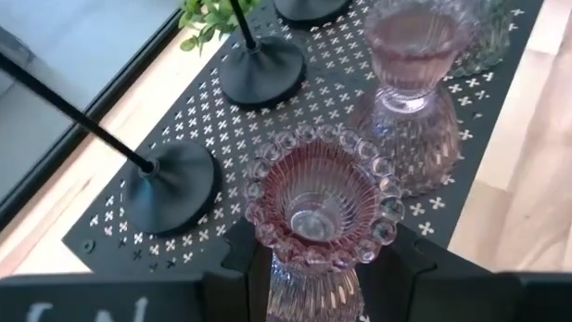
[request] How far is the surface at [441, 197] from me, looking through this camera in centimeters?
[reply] approximately 17 centimeters
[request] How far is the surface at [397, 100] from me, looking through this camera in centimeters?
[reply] approximately 14 centimeters
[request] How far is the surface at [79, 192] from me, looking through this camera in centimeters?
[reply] approximately 40 centimeters
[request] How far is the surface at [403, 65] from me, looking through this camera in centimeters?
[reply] approximately 11 centimeters
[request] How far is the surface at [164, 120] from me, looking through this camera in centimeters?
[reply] approximately 24 centimeters
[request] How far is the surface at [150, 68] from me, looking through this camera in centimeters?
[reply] approximately 49 centimeters
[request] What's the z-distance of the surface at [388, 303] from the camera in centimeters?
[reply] approximately 7 centimeters
